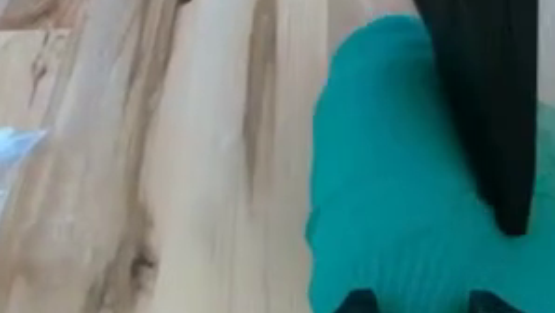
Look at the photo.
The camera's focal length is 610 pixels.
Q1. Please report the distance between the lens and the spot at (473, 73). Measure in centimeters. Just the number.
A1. 10.9

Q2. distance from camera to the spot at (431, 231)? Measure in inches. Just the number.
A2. 4.4

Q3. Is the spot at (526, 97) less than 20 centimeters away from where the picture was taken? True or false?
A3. True.

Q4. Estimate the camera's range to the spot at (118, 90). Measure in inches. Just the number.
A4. 7.7

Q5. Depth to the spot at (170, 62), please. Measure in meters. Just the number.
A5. 0.201

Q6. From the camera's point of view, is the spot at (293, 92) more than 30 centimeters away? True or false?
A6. False.

